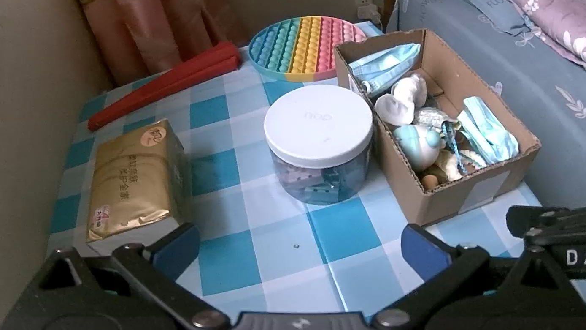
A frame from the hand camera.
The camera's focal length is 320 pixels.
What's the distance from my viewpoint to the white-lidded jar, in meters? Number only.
0.257

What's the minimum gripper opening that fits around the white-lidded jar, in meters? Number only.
0.087

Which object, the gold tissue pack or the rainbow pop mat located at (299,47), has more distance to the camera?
rainbow pop mat

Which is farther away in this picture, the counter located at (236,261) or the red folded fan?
red folded fan

